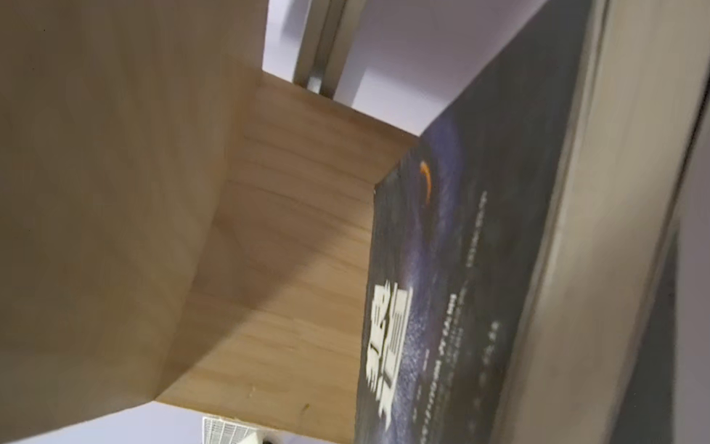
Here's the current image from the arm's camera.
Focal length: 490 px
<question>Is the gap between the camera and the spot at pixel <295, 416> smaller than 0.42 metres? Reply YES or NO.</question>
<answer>YES</answer>
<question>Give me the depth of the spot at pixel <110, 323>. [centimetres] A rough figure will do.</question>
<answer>15 centimetres</answer>
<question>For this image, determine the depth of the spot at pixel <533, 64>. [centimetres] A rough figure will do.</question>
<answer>7 centimetres</answer>
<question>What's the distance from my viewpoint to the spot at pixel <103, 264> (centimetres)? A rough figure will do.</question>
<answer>13 centimetres</answer>
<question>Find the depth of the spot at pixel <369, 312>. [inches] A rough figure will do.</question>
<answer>9 inches</answer>
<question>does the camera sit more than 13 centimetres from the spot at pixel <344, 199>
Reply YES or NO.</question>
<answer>YES</answer>
